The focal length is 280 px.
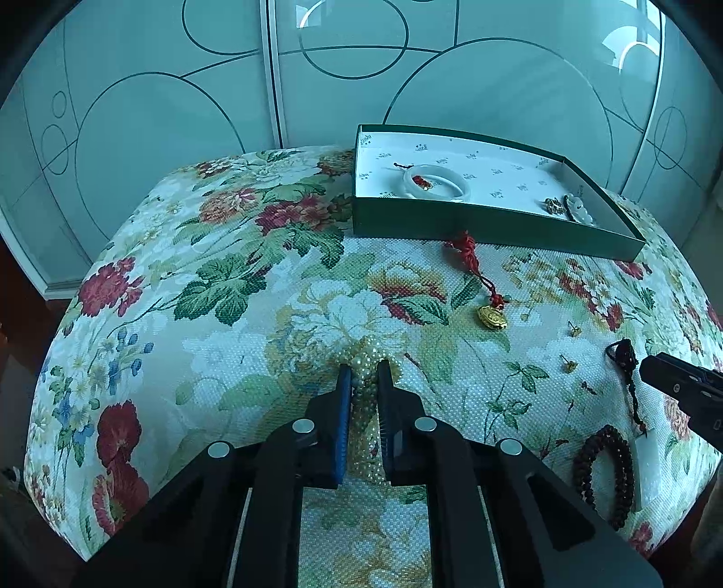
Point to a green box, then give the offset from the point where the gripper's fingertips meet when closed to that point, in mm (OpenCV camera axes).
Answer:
[475,222], offset (84, -96, 63)

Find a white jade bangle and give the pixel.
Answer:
(436,180)

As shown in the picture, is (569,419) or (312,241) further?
(312,241)

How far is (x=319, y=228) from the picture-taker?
22.1 centimetres

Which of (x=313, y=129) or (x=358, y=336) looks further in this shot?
(x=313, y=129)

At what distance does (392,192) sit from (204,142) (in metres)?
0.362

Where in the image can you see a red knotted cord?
(468,255)

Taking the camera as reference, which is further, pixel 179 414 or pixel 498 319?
pixel 498 319

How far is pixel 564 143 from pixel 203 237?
1.875 ft

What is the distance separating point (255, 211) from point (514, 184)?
30.2 cm

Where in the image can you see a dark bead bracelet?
(603,471)

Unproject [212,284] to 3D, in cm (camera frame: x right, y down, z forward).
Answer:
(-11.3, -1.3, 18.3)

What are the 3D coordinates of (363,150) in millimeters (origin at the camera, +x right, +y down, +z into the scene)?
(-3, -199, 326)

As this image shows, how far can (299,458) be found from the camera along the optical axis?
0.212 ft

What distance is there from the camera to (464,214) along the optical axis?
188mm

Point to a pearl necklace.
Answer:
[367, 388]

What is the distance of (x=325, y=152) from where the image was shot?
1.086ft

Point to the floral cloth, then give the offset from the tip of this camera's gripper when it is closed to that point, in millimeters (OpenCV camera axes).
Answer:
(270, 316), offset (-58, -26, 35)

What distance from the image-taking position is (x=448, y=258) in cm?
20.0

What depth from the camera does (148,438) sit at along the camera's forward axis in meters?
0.111

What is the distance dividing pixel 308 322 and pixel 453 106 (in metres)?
0.390

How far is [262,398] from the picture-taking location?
0.133 m

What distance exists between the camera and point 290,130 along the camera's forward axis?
1.199 feet
